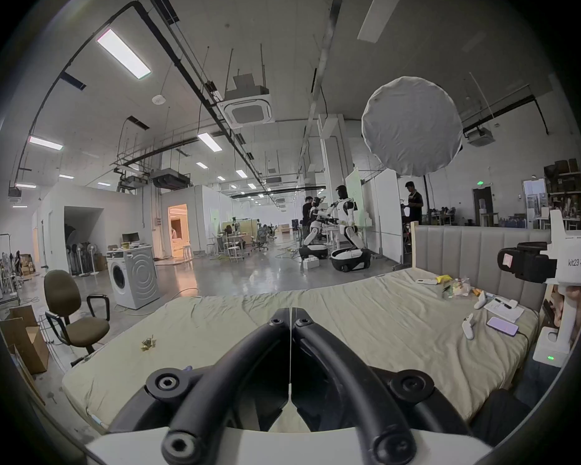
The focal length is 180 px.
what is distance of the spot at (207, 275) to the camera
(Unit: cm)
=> 388.3 cm.
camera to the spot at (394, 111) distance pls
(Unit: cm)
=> 97.0 cm.
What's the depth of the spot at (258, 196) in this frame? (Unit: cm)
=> 803.5 cm.
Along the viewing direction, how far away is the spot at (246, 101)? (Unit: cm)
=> 266.5 cm.
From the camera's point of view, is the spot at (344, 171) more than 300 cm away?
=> Yes.
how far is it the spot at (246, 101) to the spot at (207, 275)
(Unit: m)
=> 3.849 m.
